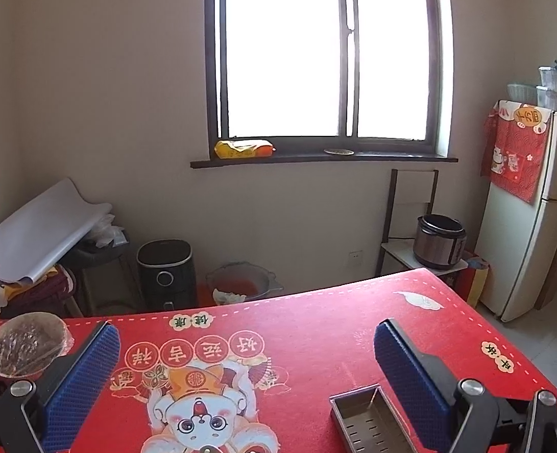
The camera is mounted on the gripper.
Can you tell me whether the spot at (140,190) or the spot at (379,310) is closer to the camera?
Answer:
spot at (379,310)
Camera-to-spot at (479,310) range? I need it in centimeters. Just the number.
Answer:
177
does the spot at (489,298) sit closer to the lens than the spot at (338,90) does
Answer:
Nope.
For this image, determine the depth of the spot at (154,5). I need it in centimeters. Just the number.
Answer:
97
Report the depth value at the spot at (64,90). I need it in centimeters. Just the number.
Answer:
97
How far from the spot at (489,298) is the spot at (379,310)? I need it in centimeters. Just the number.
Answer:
159
